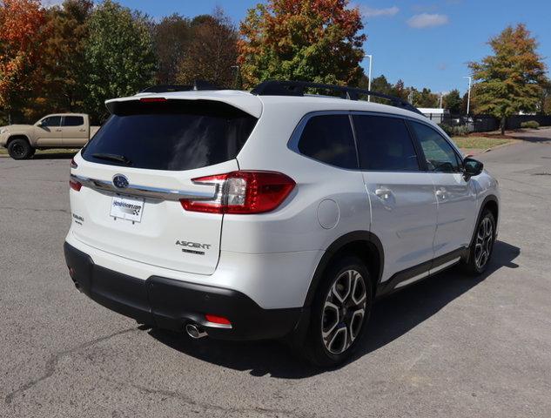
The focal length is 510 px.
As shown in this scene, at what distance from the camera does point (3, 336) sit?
3.74 m

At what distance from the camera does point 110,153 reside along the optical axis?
133 inches

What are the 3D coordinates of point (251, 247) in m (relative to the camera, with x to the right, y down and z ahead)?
(-0.13, 0.21, 2.79)

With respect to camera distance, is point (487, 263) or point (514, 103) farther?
point (514, 103)

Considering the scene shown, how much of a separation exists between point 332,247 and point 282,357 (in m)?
1.00

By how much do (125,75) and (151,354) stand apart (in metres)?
27.8

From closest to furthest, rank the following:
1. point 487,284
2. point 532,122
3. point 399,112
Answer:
point 399,112 → point 487,284 → point 532,122

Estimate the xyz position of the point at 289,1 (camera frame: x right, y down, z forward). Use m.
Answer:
(0.68, -10.08, 24.55)

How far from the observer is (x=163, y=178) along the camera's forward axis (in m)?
2.94

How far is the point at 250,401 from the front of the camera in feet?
9.91

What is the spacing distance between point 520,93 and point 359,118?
3656cm

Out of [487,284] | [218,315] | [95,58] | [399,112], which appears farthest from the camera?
[95,58]

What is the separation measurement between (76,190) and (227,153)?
1.42 m

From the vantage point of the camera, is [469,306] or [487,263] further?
[487,263]

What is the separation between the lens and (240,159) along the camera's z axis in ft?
9.28

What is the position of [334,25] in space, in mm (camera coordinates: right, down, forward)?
(2758, -8537, 23562)

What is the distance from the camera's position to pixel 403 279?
4.09 meters

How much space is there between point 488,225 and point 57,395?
4742mm

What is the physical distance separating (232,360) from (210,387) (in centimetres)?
41

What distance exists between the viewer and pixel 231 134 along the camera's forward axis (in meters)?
2.93

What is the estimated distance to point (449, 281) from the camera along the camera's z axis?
5.56 m

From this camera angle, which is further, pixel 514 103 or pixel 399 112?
pixel 514 103

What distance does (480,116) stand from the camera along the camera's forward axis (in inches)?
1933
